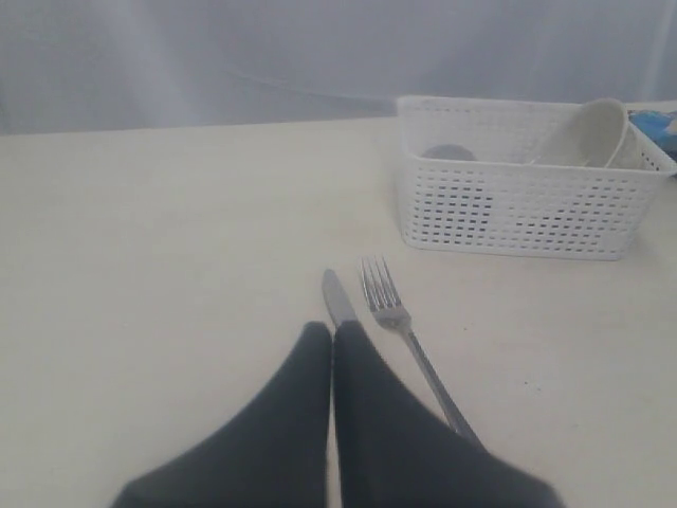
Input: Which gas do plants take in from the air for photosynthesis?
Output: Carbon dioxide
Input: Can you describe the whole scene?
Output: A metal fork and a knife lie on a pale tabletop, with dark gripper fingers reaching in from the bottom edge. Behind them on the right is a white plastic basket with a few items inside. A greyish, sheet-like backdrop runs along the back of the table.
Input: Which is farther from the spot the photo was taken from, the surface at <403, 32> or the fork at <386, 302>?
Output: the surface at <403, 32>
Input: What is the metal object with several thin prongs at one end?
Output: A fork
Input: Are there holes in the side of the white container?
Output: Yes, its side is covered with rows of small holes.
